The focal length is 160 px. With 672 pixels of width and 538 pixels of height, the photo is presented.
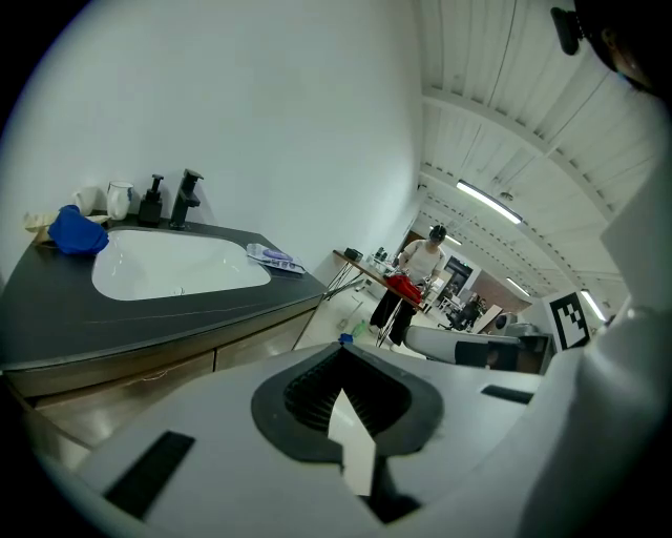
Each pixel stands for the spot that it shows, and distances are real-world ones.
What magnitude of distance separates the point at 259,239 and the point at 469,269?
5.480 m

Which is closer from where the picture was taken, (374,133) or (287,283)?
(287,283)

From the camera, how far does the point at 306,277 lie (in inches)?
22.94

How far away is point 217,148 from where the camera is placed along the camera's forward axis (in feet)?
1.247

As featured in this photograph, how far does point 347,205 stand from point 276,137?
84.7 cm

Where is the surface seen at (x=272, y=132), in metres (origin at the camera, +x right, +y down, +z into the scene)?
(-0.257, -0.536, 0.491)

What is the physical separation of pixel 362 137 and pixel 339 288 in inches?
76.69

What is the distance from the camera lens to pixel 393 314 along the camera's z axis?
196.0 cm

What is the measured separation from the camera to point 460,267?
410.3 centimetres

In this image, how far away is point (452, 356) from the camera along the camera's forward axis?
112mm

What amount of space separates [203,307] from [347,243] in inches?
62.49

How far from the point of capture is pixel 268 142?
50.6cm

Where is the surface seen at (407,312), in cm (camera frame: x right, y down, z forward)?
(81.6, 52.0, 170.5)

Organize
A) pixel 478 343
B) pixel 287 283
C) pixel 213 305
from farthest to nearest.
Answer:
pixel 287 283 > pixel 213 305 > pixel 478 343

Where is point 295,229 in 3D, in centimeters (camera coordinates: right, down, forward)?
(-26.2, -24.0, 96.5)

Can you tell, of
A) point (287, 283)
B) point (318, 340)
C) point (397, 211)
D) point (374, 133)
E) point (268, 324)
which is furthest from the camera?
point (397, 211)

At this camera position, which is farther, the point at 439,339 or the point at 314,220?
the point at 314,220

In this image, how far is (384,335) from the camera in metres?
1.950

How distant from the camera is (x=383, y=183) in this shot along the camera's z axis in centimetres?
163.5

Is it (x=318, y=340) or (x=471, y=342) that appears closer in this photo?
(x=471, y=342)

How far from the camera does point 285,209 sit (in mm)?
801

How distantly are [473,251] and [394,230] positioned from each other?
2.846 metres

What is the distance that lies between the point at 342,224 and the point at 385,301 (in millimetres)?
1165
